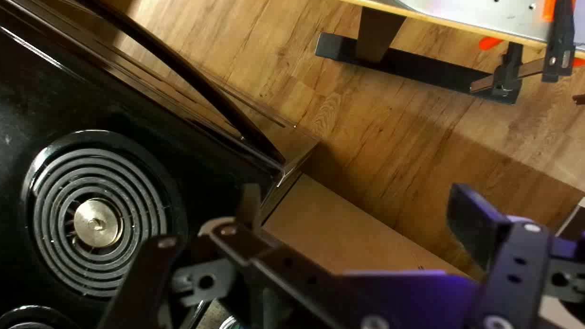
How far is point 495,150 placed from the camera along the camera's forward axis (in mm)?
1212

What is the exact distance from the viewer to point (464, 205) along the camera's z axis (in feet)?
0.481

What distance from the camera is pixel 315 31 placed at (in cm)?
126.3

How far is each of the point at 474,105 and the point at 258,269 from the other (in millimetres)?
1304

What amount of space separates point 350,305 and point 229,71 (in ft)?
4.385

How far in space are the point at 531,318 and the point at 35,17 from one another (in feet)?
1.747

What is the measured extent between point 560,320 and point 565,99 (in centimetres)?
71.4

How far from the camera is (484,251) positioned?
131 mm

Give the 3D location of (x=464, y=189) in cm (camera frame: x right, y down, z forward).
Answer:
(7.4, 1.1, 14.9)

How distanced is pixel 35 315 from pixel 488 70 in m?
1.338

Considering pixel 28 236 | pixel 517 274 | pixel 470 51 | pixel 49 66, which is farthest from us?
pixel 470 51

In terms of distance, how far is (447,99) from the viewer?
1.215 m

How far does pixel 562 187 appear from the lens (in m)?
1.192

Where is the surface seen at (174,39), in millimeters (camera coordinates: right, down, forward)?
(-459, -487, 1350)

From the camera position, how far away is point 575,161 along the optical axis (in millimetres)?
1177

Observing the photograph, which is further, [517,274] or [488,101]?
[488,101]

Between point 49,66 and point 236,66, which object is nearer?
point 49,66

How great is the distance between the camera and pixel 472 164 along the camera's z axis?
4.026ft

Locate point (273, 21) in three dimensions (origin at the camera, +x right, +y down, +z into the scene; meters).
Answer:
(-0.072, -0.533, 1.288)

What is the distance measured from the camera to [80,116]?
42.8cm

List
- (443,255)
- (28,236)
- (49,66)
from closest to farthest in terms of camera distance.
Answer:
1. (49,66)
2. (28,236)
3. (443,255)

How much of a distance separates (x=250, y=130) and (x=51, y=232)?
0.286 meters

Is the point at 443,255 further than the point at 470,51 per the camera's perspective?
Yes
